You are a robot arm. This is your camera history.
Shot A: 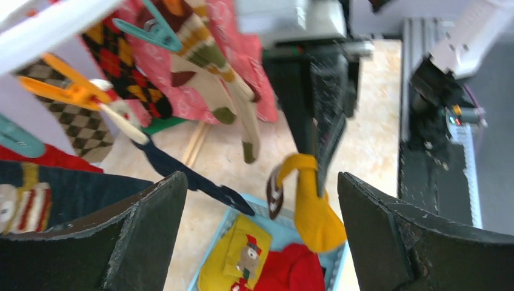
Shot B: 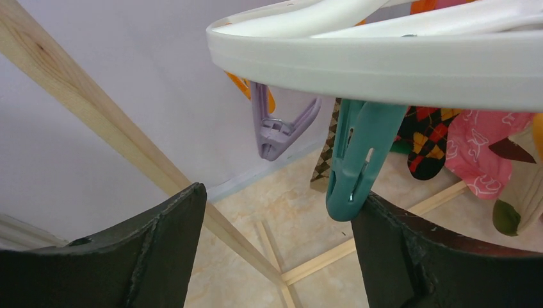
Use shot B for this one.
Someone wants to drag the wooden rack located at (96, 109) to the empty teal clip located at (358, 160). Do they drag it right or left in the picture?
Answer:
Right
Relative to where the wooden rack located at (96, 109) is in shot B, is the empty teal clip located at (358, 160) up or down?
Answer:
Down
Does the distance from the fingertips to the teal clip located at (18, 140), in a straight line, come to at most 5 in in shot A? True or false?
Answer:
False
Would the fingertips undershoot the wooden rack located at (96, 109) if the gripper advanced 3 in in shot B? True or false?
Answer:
False
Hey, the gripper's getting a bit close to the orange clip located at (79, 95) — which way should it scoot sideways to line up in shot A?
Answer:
Left
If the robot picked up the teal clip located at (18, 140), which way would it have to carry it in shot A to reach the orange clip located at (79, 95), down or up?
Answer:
Up
